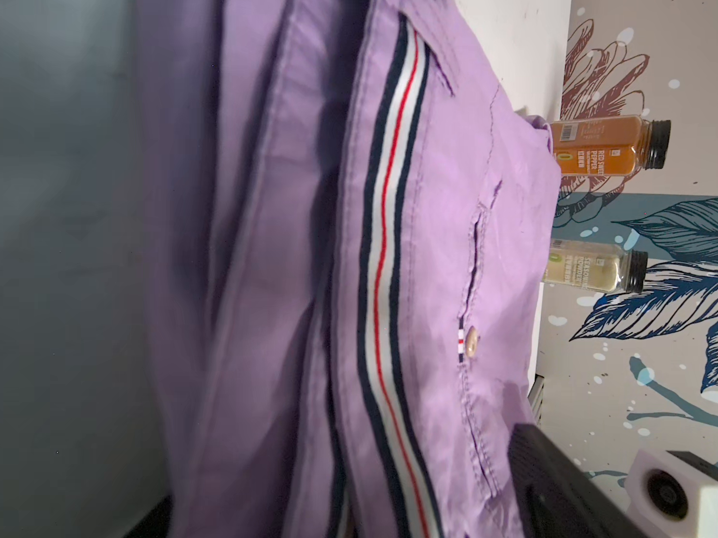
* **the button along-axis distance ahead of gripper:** 0.077 m.
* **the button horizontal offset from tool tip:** 0.048 m right.
